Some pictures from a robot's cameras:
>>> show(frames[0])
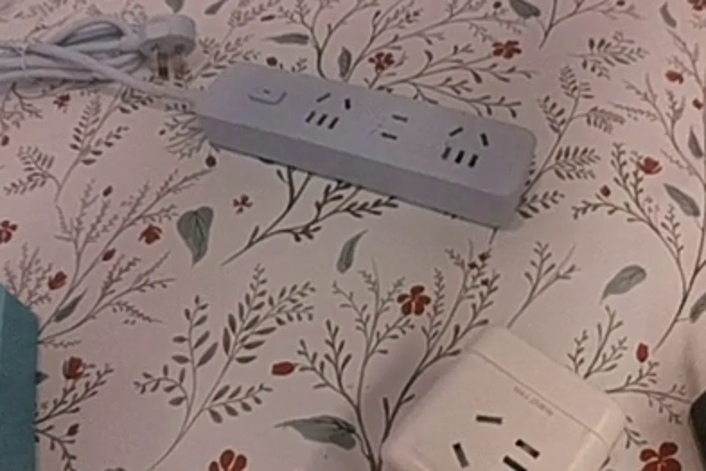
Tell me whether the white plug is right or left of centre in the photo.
right

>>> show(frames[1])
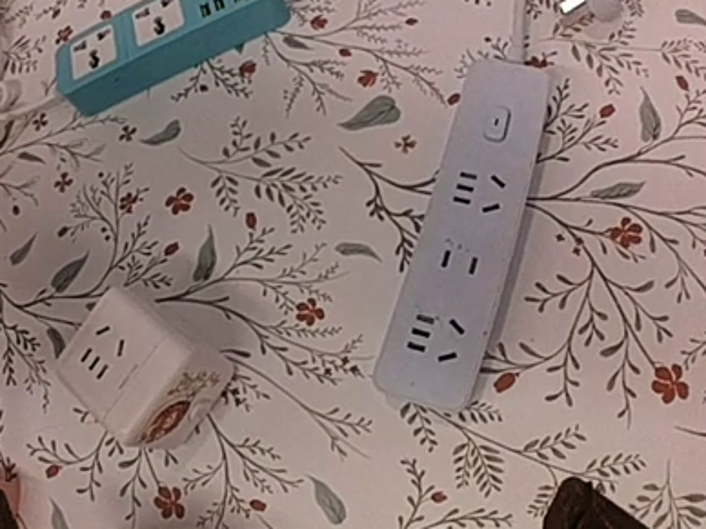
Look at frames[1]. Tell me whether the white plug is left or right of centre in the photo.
left

